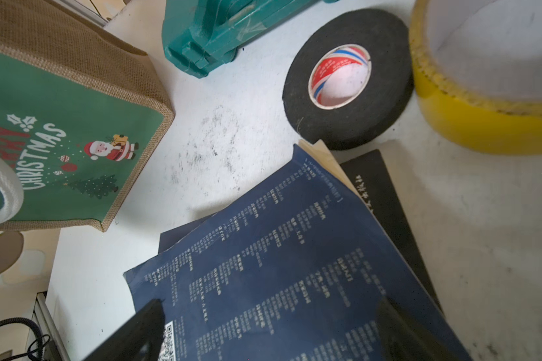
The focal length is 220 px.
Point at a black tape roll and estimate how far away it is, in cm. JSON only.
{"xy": [350, 125], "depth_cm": 14.3}
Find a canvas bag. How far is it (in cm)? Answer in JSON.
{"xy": [56, 94], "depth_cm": 22.9}
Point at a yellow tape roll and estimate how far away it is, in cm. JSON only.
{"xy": [489, 123], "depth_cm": 9.1}
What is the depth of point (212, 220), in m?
0.174
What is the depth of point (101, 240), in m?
0.392
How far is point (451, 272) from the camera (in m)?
0.118
